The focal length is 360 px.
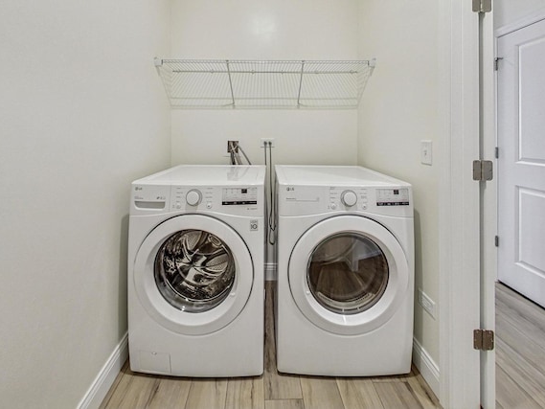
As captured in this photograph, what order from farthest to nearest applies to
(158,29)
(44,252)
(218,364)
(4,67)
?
1. (158,29)
2. (218,364)
3. (44,252)
4. (4,67)

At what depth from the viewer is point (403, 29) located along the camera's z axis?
1.88m

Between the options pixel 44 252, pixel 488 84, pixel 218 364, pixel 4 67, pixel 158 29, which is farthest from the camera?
pixel 158 29

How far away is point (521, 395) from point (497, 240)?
144cm

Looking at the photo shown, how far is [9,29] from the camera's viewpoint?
970mm

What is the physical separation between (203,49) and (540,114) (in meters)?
2.30

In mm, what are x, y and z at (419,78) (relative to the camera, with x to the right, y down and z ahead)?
(684, -590, 1696)

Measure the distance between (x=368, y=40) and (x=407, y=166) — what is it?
1.10 m

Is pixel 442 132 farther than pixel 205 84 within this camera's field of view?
No

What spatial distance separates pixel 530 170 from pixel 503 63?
77cm

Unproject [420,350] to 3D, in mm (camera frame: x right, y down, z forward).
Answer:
(701, 692, 1726)

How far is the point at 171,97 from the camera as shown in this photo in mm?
2706

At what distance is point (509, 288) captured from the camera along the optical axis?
8.67 ft

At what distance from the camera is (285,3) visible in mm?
2678

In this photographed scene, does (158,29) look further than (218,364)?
Yes

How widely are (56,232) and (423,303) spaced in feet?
5.07

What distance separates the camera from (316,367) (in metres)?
1.68

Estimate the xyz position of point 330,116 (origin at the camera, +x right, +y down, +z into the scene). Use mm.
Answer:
(444, -670, 2764)

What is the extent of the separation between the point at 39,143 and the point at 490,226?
63.6 inches

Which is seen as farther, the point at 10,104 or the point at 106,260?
the point at 106,260

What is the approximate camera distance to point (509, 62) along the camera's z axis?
247 cm

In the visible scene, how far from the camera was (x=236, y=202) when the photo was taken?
161 cm

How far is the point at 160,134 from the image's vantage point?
8.00 ft
